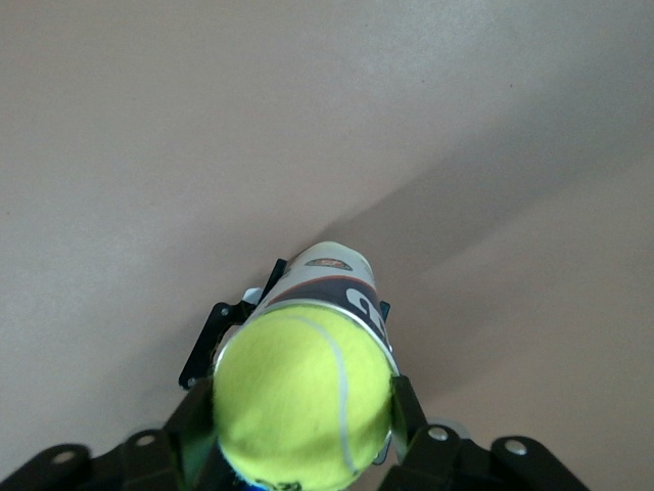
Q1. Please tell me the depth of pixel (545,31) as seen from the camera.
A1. About 314 mm

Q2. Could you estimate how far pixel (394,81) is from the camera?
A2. About 320 mm

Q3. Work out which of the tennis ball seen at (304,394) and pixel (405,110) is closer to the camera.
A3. The tennis ball seen at (304,394)

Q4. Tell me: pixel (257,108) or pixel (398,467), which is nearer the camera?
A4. Pixel (398,467)

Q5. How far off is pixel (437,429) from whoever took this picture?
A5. About 111 mm

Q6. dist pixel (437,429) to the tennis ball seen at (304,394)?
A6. About 43 mm

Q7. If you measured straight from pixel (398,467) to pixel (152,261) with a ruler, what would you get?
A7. About 314 mm

